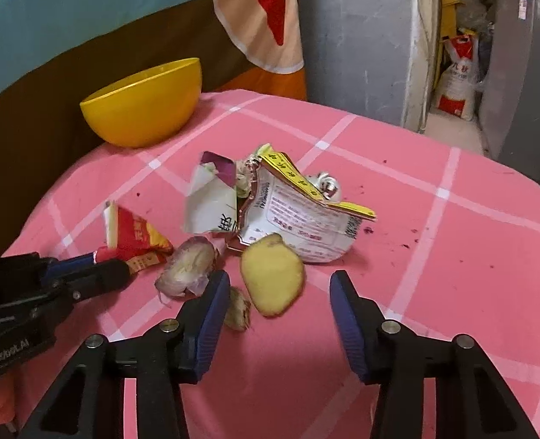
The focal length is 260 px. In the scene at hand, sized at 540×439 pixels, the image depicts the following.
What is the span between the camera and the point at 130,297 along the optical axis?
0.14m

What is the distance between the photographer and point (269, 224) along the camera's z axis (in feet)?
0.45

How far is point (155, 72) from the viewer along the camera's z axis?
0.28m

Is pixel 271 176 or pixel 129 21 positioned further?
pixel 129 21

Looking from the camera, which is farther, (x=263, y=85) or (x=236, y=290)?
(x=263, y=85)

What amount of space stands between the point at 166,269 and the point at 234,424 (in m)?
0.09

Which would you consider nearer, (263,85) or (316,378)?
(316,378)

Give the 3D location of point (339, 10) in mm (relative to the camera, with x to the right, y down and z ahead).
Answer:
(153, -461, 426)

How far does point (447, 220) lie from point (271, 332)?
0.13 m

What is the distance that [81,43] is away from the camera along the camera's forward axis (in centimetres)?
17.0

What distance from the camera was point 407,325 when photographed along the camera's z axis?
0.11 metres

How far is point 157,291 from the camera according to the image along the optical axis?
140 millimetres

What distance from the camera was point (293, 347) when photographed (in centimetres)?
11.3

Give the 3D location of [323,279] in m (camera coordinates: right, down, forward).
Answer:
(0.028, 0.032, 0.136)

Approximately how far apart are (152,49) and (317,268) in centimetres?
32.2

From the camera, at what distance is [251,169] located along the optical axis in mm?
127

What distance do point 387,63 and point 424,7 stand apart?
17.2cm

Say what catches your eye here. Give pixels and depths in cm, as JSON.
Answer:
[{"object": "red wrapper", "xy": [136, 237], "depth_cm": 13.4}, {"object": "torn white packet", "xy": [300, 222], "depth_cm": 12.4}, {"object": "yellow bowl", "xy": [143, 103], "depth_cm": 19.3}, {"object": "yellow vegetable slice", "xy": [273, 272], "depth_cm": 12.9}, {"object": "folded carton scrap", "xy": [211, 201], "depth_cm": 12.7}, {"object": "small peel", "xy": [238, 309], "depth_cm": 12.4}]
